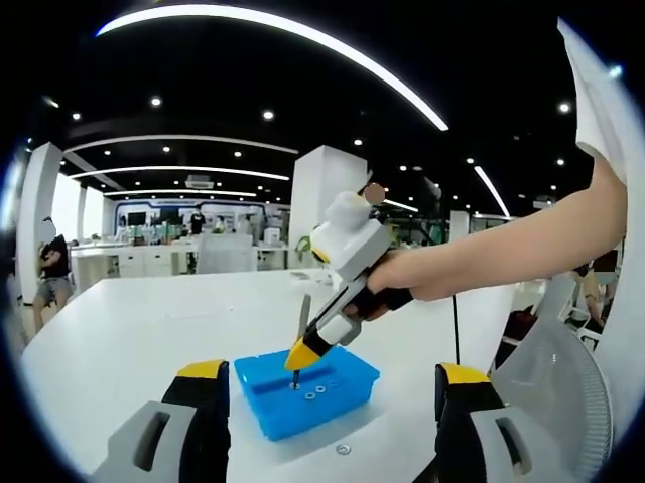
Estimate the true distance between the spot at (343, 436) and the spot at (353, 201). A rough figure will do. 27 centimetres
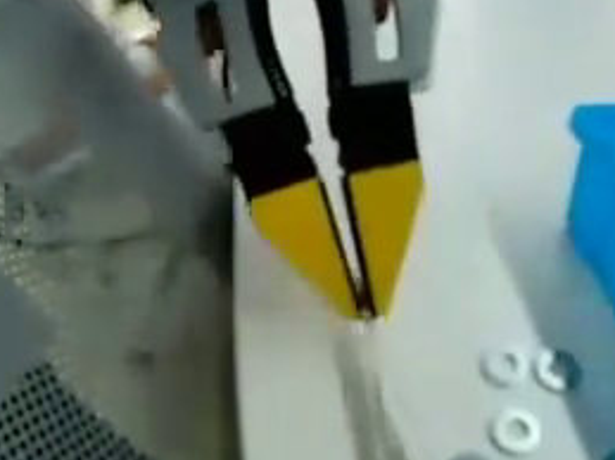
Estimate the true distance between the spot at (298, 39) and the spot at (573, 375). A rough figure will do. 33 centimetres
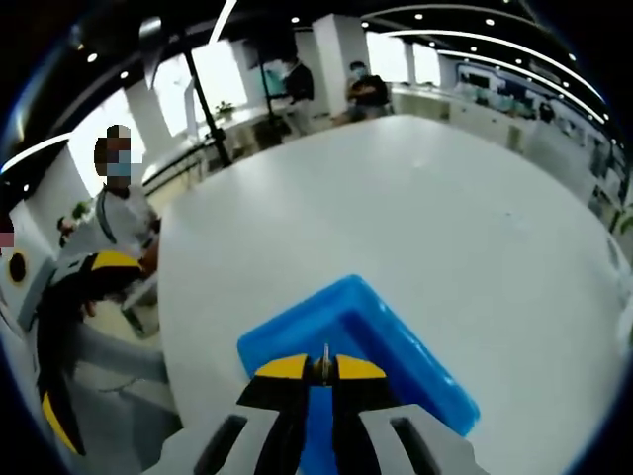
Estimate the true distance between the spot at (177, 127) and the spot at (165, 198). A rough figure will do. 142 centimetres
